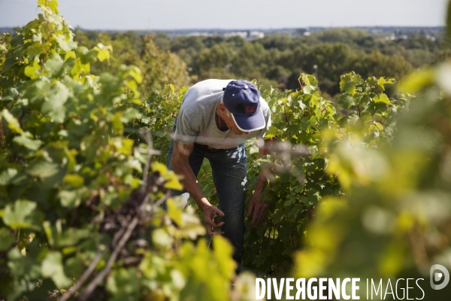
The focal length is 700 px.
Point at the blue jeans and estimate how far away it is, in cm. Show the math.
Location: (225, 186)
Opposite edges: (207, 146), (240, 262)
Size in pixels = √((240 − 207)² + (262 − 146)²) = 121 px
Physical size ≈ 61.8 cm
Distance from the camera = focal length × physical size / size in pixels = 700 × 61.8 / 121 = 357.5 cm
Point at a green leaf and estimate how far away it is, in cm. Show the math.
Location: (56, 102)
Opposite edges: (53, 120), (59, 81)
Size in pixels = √((59 − 53)² + (120 − 81)²) = 39 px
Physical size ≈ 12.7 cm
Distance from the camera = focal length × physical size / size in pixels = 700 × 12.7 / 39 = 227.9 cm
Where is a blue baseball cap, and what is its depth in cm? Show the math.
Location: (244, 105)
Opposite edges: (233, 80), (255, 130)
Size in pixels = √((255 − 233)² + (130 − 80)²) = 55 px
Physical size ≈ 24.7 cm
Distance from the camera = focal length × physical size / size in pixels = 700 × 24.7 / 55 = 314.4 cm
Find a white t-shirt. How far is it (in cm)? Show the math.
Location: (205, 117)
Opposite edges: (180, 110), (266, 130)
Size in pixels = √((266 − 180)² + (130 − 110)²) = 88 px
Physical size ≈ 43.0 cm
Distance from the camera = focal length × physical size / size in pixels = 700 × 43.0 / 88 = 342.0 cm
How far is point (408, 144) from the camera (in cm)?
179.0
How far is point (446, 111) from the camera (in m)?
1.88
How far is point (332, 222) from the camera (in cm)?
185.5
